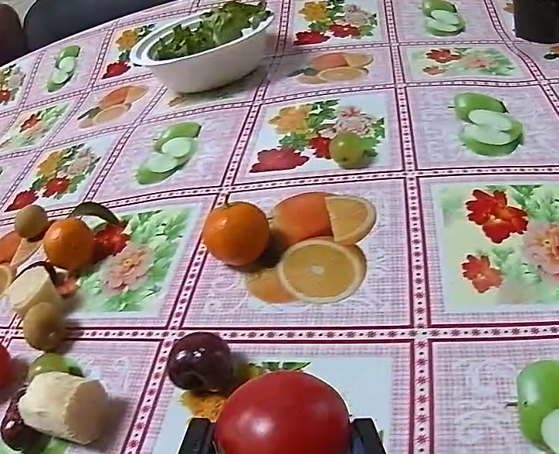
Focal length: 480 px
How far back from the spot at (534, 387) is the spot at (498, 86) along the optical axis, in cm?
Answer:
18.9 cm
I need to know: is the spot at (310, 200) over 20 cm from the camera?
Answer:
yes
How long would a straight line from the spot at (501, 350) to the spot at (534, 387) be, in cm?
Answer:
2.3 cm
